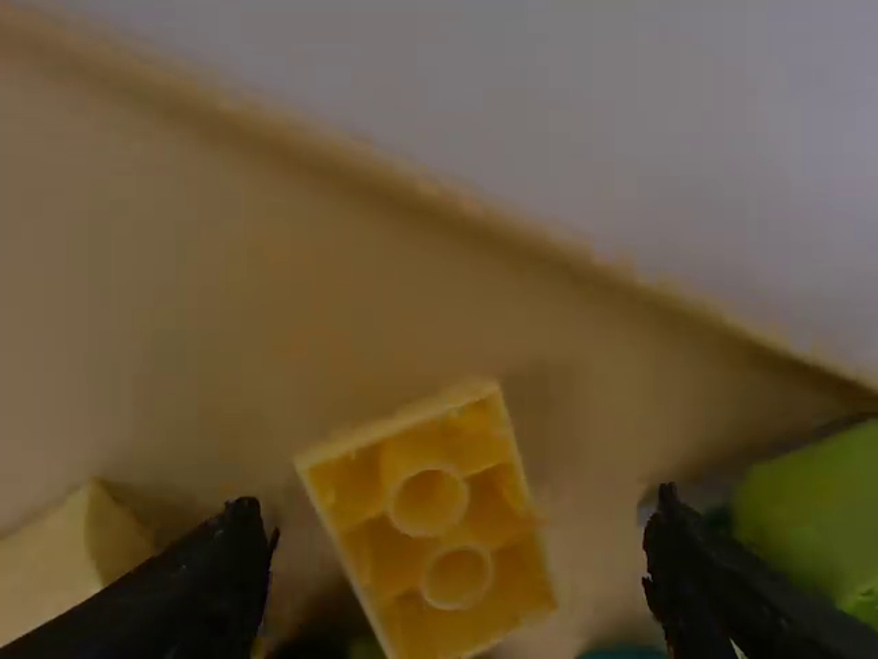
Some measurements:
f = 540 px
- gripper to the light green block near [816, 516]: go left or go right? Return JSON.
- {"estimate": "right"}
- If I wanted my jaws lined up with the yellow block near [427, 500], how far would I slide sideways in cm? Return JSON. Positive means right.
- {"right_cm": -0.4}
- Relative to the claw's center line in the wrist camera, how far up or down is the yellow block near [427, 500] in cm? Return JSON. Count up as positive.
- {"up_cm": 0.8}
